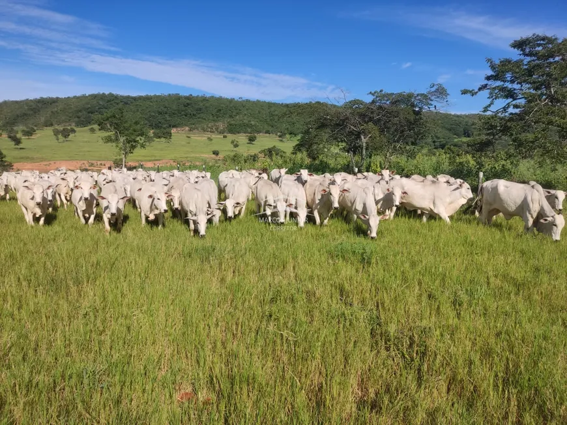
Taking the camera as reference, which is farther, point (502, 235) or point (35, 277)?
point (502, 235)

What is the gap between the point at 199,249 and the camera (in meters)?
7.59

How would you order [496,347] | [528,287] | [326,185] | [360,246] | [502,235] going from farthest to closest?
[326,185] → [502,235] → [360,246] → [528,287] → [496,347]

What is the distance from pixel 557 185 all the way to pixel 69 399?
817 inches

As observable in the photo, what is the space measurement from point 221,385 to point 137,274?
3514 millimetres

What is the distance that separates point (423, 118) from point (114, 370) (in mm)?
23722

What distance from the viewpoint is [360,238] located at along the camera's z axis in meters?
9.10

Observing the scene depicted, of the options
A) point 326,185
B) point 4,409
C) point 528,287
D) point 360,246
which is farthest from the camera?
point 326,185

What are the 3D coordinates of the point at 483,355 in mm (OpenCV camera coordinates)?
(2257, 1611, 3748)

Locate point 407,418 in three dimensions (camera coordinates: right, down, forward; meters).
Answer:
(1.07, 1.77, 2.86)

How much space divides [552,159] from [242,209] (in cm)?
1317

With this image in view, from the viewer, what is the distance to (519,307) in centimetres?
484

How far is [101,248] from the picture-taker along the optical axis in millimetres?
7695

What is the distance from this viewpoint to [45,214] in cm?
1195

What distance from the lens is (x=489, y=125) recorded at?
54.5 ft

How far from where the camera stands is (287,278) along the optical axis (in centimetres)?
612

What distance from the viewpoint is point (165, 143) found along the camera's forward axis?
7550 cm

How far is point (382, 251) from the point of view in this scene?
7625mm

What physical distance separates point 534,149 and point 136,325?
669 inches

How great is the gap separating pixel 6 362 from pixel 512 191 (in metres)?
12.0

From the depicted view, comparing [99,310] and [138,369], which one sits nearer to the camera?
[138,369]

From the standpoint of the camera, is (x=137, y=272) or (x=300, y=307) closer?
(x=300, y=307)

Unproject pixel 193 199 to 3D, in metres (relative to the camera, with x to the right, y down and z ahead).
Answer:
(-2.70, -0.38, 9.95)
